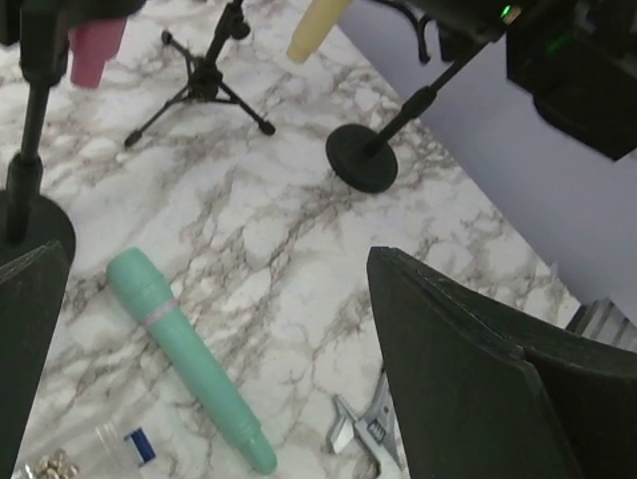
<question>If a tool sits on the left side of the pink microphone seen at (x=95, y=42) in the camera's view and pushes it sideways, will the pink microphone seen at (x=95, y=42) move away from the gripper?
[1] no [2] yes</question>
<answer>1</answer>
<question>Moving the pink microphone seen at (x=95, y=42) and the teal microphone seen at (x=139, y=283) only sideways so that one eclipses the other as seen from the camera, which gets eclipsed, the teal microphone seen at (x=139, y=283) or the pink microphone seen at (x=95, y=42)?
[1] the pink microphone [2] the teal microphone</question>
<answer>2</answer>
